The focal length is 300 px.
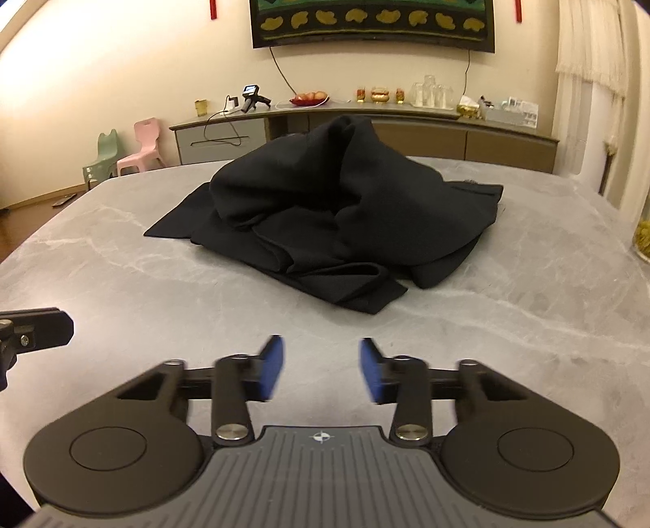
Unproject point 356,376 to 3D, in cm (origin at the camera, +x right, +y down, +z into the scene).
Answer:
(2.1, 6.7, 18.8)

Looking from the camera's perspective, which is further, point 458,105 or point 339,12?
point 458,105

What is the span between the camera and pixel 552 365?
17.1 centimetres

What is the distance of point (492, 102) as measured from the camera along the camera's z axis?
4.651ft

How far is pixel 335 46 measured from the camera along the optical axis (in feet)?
4.595

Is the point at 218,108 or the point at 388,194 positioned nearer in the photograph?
the point at 388,194

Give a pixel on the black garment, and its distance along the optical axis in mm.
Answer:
(345, 219), 229 mm

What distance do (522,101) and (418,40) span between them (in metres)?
0.718

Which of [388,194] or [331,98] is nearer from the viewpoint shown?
[388,194]

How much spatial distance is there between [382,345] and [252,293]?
11.9 cm

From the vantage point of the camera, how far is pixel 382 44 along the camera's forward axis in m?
1.349

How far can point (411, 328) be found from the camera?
0.714ft

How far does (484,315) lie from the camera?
0.721 feet

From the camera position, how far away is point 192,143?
157.3 cm

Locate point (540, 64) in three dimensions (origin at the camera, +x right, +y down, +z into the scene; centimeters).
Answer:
(134.2, -128.8, 115.7)

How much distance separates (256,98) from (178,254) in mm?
1530

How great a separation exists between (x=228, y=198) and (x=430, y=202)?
202mm

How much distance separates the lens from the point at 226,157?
160.3 centimetres
